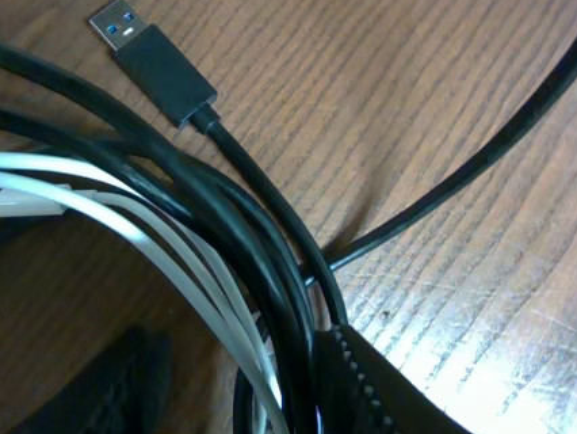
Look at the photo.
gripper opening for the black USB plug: 1.6 cm
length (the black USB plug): 4.7 cm
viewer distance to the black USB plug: 12.7 cm
